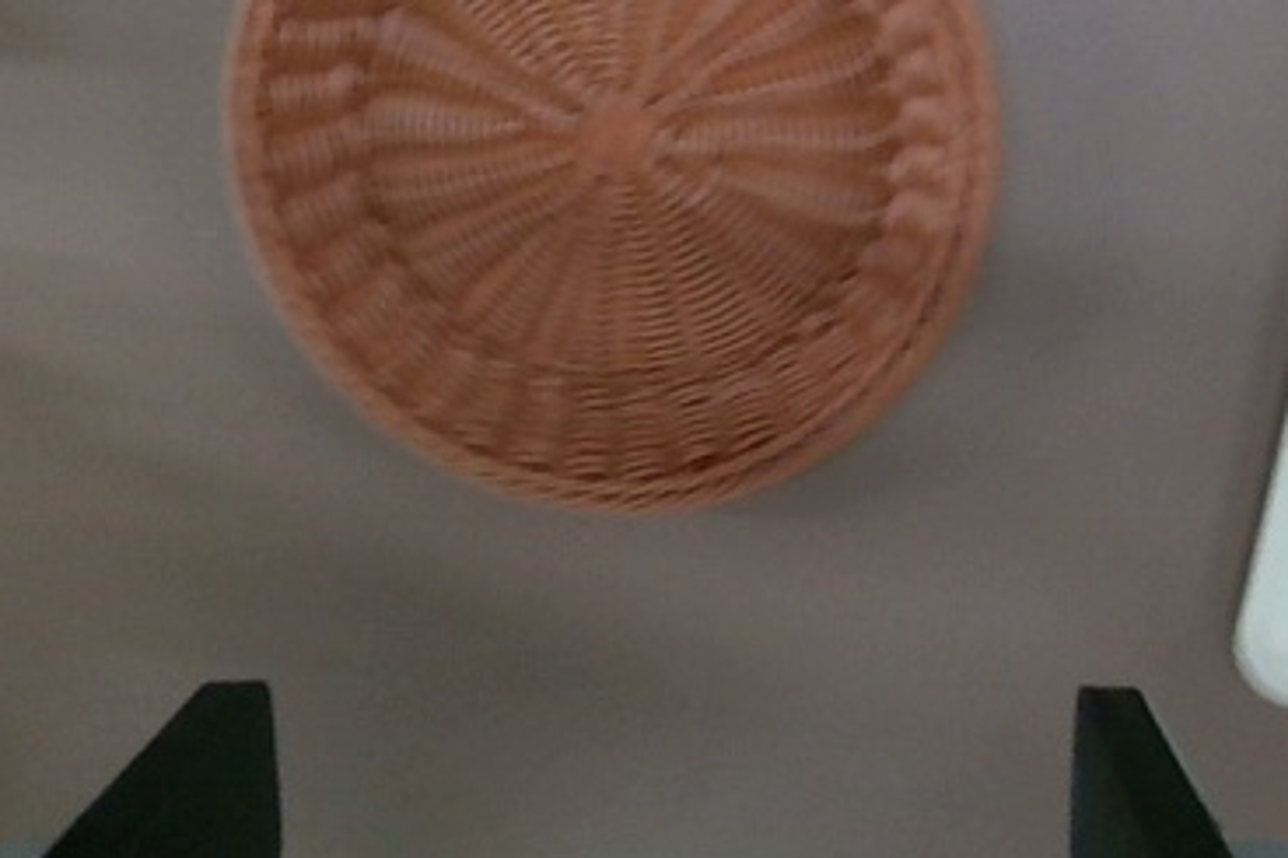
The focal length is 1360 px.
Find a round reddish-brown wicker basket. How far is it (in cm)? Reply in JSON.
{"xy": [617, 96], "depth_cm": 55.1}
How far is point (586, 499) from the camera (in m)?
0.54
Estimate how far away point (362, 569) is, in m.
0.62
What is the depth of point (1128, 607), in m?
0.60
